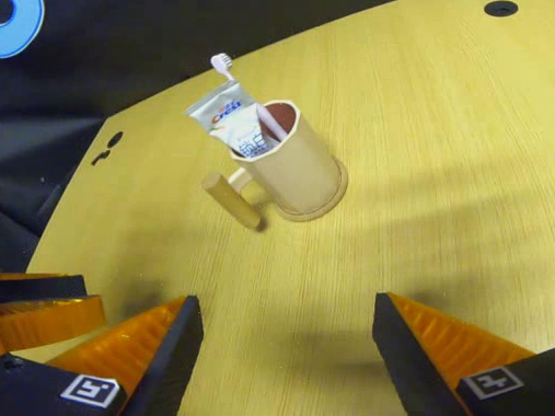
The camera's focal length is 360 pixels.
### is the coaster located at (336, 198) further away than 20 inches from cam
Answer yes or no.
No.

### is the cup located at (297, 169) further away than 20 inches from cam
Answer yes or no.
No.

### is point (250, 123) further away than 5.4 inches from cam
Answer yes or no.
Yes.

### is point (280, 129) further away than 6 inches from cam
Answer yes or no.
Yes.

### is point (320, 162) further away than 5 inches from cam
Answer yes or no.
Yes.

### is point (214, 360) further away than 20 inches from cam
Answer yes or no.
No.

